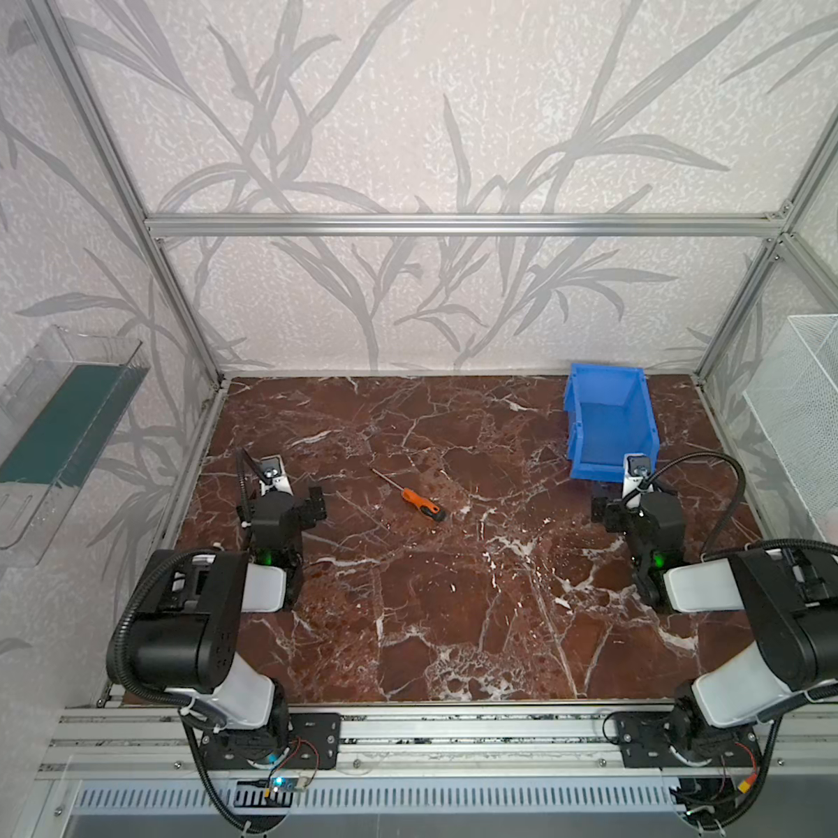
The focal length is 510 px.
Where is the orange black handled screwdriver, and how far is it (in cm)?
(424, 505), 98.1 cm
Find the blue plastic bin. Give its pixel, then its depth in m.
(609, 417), 1.148 m
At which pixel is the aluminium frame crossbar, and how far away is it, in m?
(765, 225), 0.960 m
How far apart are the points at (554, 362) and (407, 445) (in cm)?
43.3
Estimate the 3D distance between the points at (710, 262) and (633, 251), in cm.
16.8
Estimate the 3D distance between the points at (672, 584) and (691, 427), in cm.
55.8
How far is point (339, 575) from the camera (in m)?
0.922
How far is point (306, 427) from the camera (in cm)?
114.5
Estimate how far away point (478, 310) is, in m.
1.144
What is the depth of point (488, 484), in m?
1.047
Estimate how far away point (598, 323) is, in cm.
118.0
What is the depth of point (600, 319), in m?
1.169
